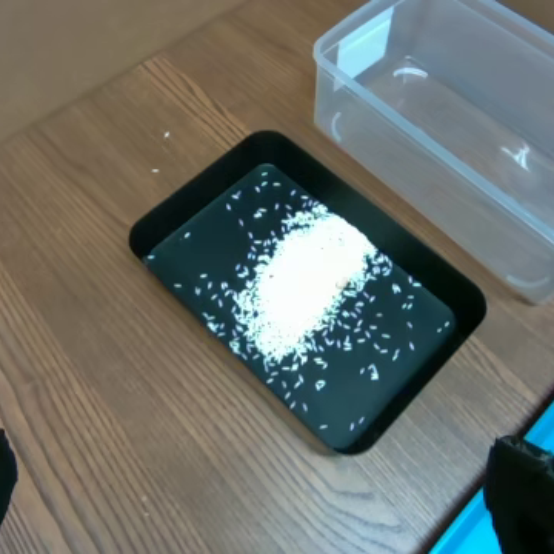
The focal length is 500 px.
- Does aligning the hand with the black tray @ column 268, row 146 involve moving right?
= yes
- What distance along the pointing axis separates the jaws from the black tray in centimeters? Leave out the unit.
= 43.6
